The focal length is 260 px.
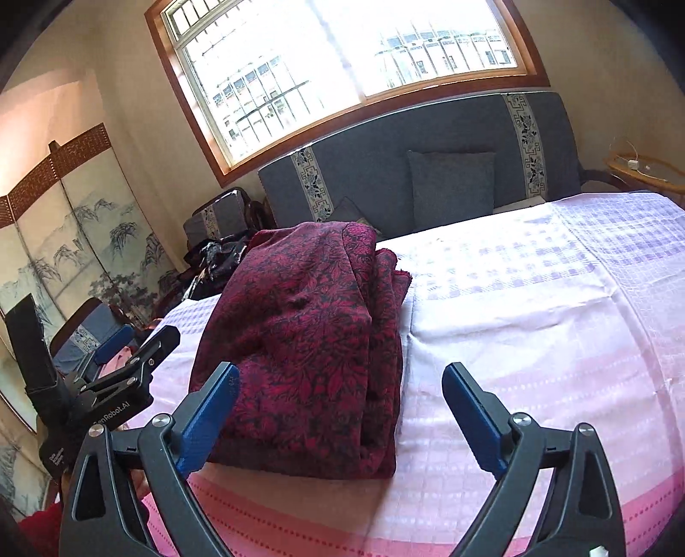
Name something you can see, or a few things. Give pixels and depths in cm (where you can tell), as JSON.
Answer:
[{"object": "worktop", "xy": [535, 343], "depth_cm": 21.1}, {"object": "folded red garment", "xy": [308, 343]}]

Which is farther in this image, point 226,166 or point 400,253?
point 226,166

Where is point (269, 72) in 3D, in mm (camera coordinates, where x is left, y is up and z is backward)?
(447, 1378, -1196)

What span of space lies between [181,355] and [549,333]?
25.11 inches

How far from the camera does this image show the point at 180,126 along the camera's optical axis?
1.252m

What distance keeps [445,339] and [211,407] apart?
25.0 centimetres

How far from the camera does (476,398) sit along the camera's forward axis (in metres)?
0.078

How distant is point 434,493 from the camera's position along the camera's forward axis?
0.137 metres

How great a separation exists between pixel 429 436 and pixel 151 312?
198.2cm

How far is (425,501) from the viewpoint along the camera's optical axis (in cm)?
13.4

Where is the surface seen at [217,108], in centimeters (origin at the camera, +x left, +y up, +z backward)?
(83.6, 123.9, -133.1)

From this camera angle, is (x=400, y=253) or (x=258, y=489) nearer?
(x=258, y=489)

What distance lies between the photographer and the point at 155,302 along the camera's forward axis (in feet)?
5.153

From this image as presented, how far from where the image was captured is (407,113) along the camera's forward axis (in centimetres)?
94.4

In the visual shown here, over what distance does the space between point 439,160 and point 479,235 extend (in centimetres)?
71.3

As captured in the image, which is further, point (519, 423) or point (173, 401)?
point (173, 401)

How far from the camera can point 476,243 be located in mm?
396

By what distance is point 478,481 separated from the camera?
131 mm
